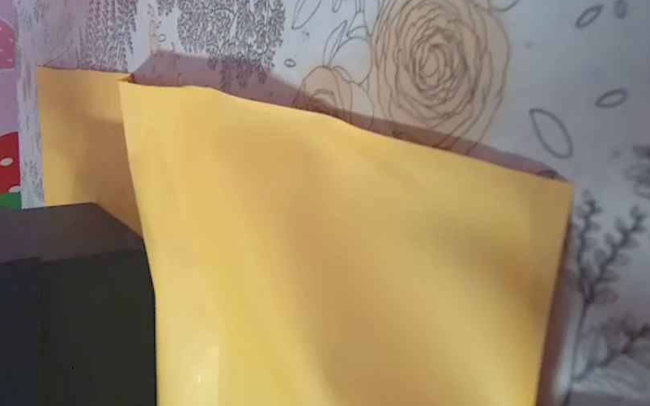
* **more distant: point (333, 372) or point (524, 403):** point (333, 372)
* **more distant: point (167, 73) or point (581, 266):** point (167, 73)
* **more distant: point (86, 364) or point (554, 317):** point (86, 364)
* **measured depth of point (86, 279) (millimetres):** 260
